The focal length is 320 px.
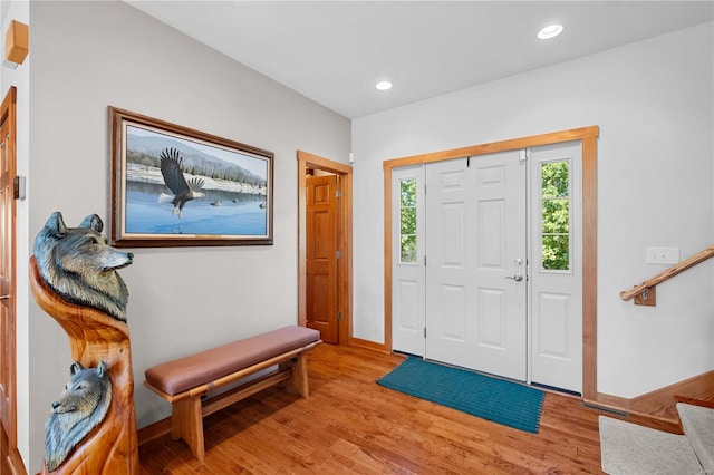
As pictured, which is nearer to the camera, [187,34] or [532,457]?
[532,457]

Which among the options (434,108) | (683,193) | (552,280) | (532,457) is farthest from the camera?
(434,108)

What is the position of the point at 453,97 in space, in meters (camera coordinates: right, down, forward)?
(0.97, -1.41, 3.18)

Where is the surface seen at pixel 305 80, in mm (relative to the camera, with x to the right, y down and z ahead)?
(-482, -1457, 2939)

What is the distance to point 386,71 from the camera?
279 cm

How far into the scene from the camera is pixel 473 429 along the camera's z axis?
7.08 ft

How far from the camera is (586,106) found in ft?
8.34

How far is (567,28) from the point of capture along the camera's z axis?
7.24 ft

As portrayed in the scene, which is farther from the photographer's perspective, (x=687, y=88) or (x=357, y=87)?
(x=357, y=87)

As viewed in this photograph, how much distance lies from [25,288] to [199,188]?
1.08 metres

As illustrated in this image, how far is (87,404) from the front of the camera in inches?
51.8

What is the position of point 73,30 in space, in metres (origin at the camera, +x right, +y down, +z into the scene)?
(-1.57, -1.14, 1.75)

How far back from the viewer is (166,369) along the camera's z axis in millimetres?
1883

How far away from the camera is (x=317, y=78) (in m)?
2.90

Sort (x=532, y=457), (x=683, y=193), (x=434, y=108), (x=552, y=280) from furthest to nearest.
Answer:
1. (x=434, y=108)
2. (x=552, y=280)
3. (x=683, y=193)
4. (x=532, y=457)

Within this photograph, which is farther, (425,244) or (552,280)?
(425,244)

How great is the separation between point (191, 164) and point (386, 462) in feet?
7.64

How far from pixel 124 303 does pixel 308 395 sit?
1668 millimetres

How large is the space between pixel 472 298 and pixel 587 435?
1.29 metres

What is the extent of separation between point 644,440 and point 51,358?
3.51 m

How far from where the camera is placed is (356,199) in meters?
3.85

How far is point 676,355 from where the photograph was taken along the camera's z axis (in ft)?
7.25

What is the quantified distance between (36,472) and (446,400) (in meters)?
2.54
